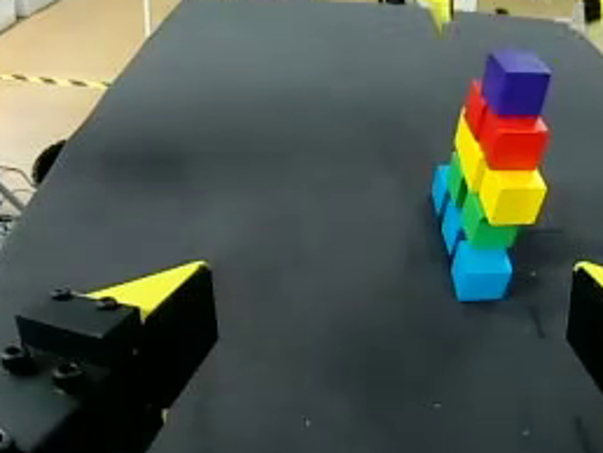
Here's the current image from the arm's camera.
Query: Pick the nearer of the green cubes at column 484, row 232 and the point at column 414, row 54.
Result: The green cubes at column 484, row 232 is nearer the lens.
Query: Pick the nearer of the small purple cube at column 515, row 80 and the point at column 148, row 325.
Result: The point at column 148, row 325 is nearer the lens.
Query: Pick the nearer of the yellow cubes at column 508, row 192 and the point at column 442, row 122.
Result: The yellow cubes at column 508, row 192 is nearer the lens.
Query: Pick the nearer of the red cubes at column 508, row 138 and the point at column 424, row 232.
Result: The red cubes at column 508, row 138 is nearer the lens.
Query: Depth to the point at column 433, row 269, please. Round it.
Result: Around 13 in.
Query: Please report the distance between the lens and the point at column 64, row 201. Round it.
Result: It's about 15 in away.
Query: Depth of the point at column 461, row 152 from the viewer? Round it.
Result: Roughly 13 in.
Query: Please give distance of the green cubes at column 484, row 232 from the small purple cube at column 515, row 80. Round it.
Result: Somewhere around 4 in.
